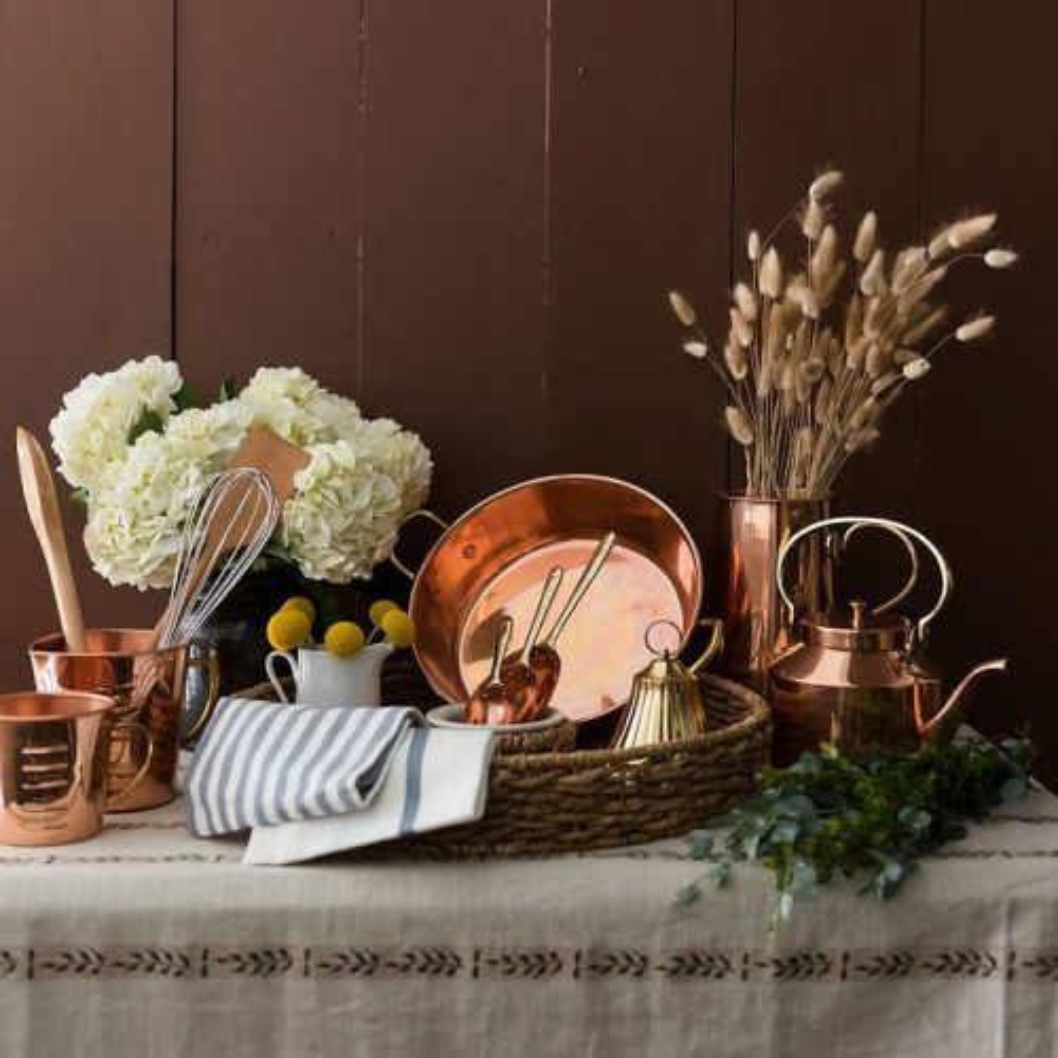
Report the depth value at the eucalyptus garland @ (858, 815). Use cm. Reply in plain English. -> The estimated depth of the eucalyptus garland @ (858, 815) from the camera is 216 centimetres.
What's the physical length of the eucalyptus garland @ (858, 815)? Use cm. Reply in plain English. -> The overall length of the eucalyptus garland @ (858, 815) works out to 33 centimetres.
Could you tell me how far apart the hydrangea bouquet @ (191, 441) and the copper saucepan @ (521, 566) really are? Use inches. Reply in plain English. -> The straight-line distance between the hydrangea bouquet @ (191, 441) and the copper saucepan @ (521, 566) is 16 inches.
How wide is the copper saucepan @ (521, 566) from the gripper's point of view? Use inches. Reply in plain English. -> The span of the copper saucepan @ (521, 566) from edge to edge is 12 inches.
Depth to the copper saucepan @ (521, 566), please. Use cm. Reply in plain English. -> In this image, the depth of the copper saucepan @ (521, 566) is roughly 267 centimetres.
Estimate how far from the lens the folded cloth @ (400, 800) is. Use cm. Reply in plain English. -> From the lens, the folded cloth @ (400, 800) is about 216 centimetres away.
